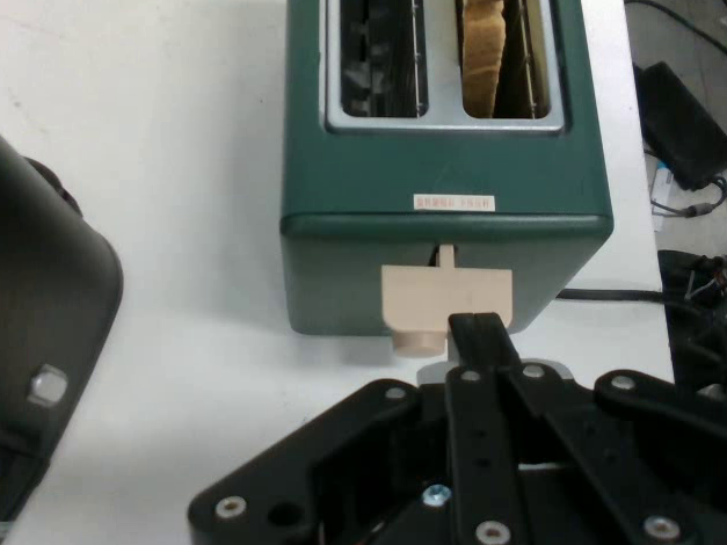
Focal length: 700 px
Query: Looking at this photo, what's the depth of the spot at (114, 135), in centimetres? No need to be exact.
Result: 44 centimetres
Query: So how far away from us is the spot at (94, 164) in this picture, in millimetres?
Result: 431 millimetres
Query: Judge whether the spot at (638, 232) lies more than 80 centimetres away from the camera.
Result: Nope
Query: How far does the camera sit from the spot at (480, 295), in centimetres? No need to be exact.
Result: 25 centimetres
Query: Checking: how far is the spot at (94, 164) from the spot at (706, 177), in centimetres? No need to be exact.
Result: 91 centimetres
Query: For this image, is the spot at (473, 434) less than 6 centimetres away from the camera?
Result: Nope
